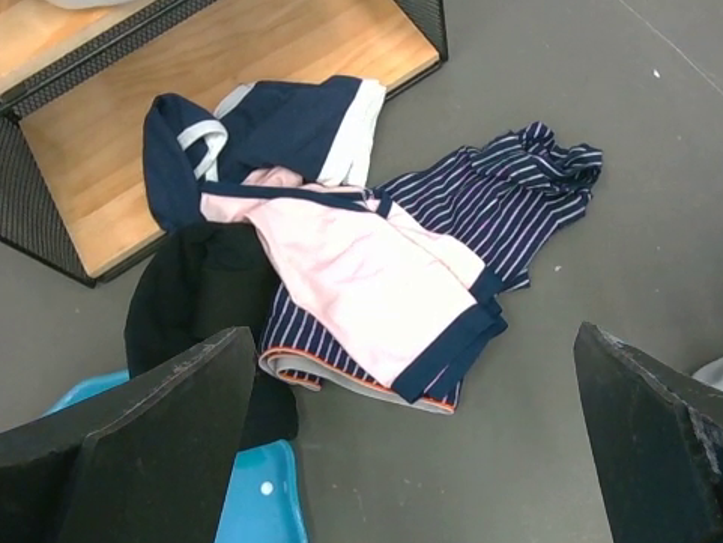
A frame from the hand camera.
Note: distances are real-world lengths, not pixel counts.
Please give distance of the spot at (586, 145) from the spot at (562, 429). 0.180 metres
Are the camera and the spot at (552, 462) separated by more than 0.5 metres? No
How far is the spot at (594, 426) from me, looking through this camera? 0.129 metres
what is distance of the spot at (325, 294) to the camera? 0.347 metres
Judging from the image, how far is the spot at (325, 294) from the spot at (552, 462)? 0.161 metres
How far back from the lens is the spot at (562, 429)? 0.327 metres
